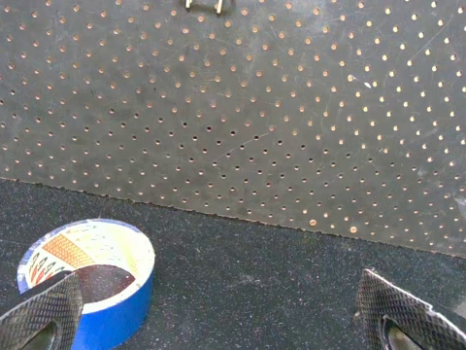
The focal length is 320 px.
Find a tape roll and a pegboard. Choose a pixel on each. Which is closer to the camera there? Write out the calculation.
Tape roll: at (100, 247), depth ≈ 25.8 cm
Pegboard: at (316, 116), depth ≈ 32.8 cm
Depths: 25.8 < 32.8
Answer: tape roll
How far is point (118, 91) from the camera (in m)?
0.329
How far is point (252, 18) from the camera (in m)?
0.294
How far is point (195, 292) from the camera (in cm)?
27.3
